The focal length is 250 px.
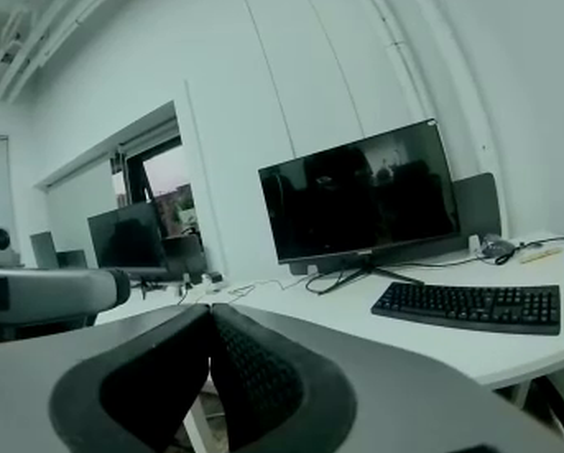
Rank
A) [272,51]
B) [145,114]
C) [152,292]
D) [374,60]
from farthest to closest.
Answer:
[145,114] > [152,292] > [272,51] > [374,60]

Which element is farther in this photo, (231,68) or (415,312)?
(231,68)

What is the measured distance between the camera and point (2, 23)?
37.36 inches

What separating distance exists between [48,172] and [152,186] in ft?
4.474

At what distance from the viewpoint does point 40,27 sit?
936 millimetres

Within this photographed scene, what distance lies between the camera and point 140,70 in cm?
126.6

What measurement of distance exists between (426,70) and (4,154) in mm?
3650

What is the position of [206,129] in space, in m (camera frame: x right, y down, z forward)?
(-0.391, -0.521, 1.223)

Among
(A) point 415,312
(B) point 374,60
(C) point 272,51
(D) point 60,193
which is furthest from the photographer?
(D) point 60,193

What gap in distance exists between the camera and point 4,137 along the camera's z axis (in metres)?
1.506

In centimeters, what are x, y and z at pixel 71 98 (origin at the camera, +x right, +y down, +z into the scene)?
(-185.4, -113.7, 151.4)

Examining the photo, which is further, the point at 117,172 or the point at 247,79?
the point at 117,172

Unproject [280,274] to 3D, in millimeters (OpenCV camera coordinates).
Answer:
(-4, 233, 1246)

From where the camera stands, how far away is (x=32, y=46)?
3.446 feet

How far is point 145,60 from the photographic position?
1241 millimetres

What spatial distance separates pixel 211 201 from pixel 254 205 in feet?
0.801

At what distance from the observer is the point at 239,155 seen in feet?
3.952

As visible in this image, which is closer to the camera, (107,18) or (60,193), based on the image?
(107,18)

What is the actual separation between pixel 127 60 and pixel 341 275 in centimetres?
188.7

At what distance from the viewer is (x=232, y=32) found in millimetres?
1076

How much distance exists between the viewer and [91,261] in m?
1.937

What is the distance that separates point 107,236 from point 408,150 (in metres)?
1.512

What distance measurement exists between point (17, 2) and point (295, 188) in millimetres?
3022
